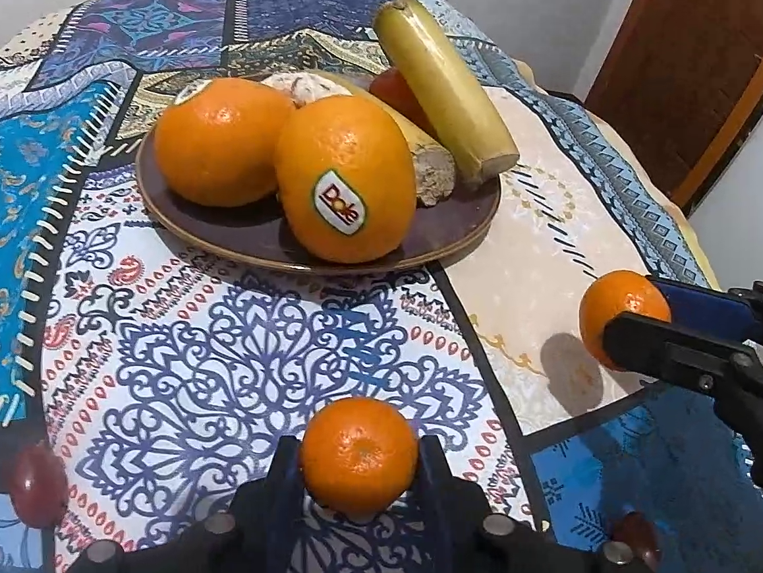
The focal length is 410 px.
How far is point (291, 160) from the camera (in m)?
0.12
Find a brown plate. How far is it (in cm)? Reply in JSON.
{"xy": [255, 237], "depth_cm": 16.3}
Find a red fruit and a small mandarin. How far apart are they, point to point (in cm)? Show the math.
Red fruit: at (397, 95), depth ≈ 19.1 cm
Small mandarin: at (359, 457), depth ≈ 10.2 cm
Gap in the image plane ≈ 16.7 cm
Depth gap = 19.1 − 10.2 = 8.9 cm
Total distance = √(gap in the image plane² + depth gap²) = √(16.7² + 8.9²) = 18.9 cm
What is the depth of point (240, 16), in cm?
32.7
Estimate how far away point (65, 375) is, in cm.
12.0
